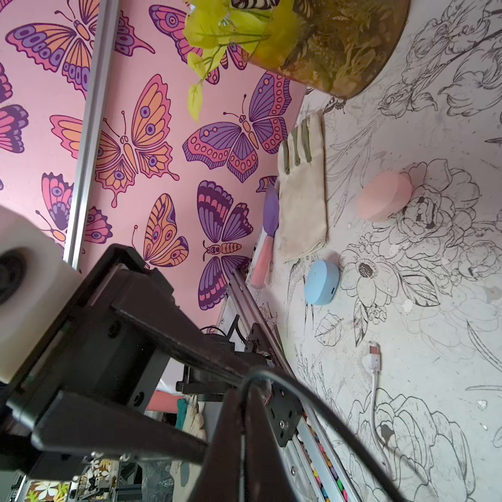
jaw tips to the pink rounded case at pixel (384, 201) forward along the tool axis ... 8.7 inches
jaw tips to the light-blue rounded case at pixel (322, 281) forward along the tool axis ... 9.7 inches
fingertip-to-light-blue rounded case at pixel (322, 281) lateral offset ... 4.0 inches to the right
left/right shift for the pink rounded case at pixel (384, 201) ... 5.7 inches to the right
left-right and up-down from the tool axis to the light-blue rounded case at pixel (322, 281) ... 4.0 inches to the right; 4.5 inches down
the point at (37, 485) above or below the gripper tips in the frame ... below
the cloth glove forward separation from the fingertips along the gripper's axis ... 15.4 inches
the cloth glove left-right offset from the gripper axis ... 3.9 inches to the right
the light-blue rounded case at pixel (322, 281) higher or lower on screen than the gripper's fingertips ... higher
